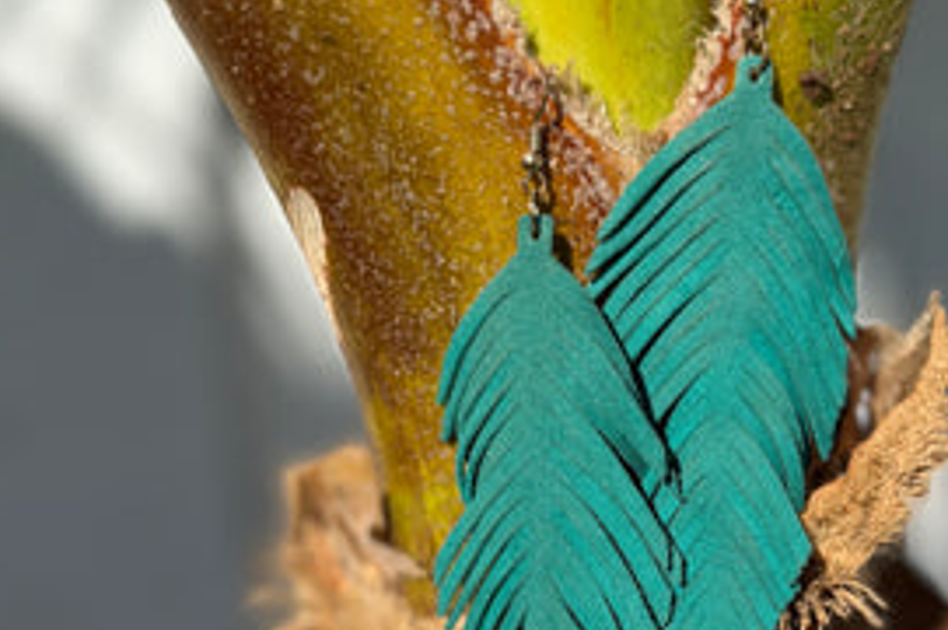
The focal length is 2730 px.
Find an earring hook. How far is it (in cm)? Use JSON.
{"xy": [540, 159], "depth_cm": 31.0}
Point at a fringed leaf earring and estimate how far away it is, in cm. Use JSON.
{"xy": [554, 516], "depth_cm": 31.0}
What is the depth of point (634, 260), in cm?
31.2
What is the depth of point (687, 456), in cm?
31.3
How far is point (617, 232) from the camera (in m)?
0.311
